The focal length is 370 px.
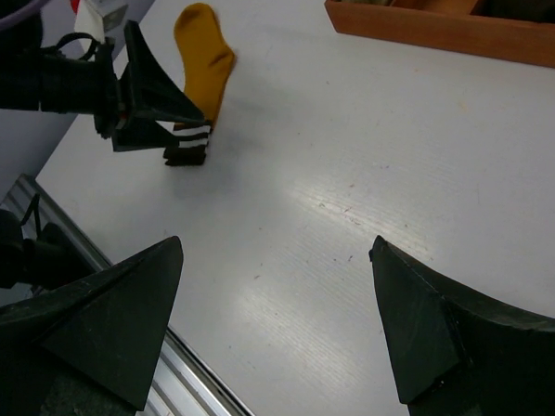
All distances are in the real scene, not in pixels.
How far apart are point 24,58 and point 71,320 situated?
371 millimetres

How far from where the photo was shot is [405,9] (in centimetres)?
37.5

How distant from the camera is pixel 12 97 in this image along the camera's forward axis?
1.151 ft

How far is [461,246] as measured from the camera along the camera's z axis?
1.052 ft

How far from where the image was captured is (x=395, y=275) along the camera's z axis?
11.3cm

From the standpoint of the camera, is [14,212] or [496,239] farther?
[14,212]

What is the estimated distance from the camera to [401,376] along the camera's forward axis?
0.354ft

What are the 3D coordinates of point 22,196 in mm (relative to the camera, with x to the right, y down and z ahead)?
(-491, -23, 712)

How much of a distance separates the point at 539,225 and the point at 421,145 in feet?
0.423

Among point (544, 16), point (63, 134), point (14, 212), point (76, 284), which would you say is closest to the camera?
point (76, 284)

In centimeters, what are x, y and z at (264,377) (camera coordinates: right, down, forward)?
(-1.2, 17.0, 36.8)

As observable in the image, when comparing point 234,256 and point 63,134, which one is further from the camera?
point 63,134

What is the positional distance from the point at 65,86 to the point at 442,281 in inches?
15.79

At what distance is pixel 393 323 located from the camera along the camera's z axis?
0.377 ft

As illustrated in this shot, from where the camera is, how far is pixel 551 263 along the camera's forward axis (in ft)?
0.933

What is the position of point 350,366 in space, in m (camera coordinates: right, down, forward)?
(0.067, 0.145, 0.333)

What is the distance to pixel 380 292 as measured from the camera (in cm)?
13.1

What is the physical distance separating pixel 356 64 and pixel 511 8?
0.168m

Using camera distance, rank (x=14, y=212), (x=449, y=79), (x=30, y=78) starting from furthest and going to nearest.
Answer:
(x=14, y=212)
(x=449, y=79)
(x=30, y=78)

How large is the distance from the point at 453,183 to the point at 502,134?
0.213ft

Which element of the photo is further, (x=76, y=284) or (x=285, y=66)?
(x=285, y=66)

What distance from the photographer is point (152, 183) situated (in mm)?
552
